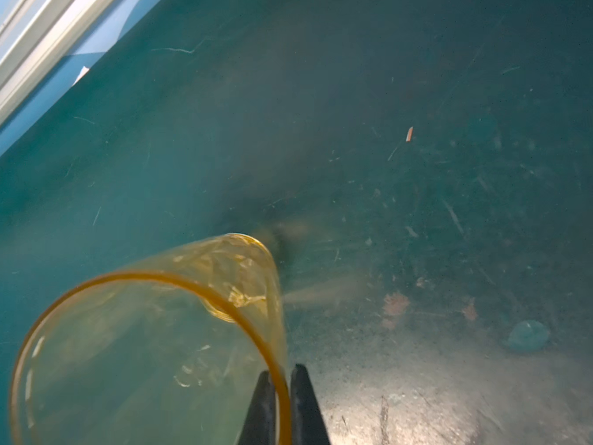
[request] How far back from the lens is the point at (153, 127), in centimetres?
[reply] 26.5cm
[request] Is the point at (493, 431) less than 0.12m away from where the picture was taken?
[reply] No
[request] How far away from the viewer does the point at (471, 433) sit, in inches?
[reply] 7.4in
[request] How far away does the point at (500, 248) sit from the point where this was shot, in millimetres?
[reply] 177mm
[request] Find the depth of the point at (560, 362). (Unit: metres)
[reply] 0.171m
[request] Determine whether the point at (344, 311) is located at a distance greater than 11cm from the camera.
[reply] Yes
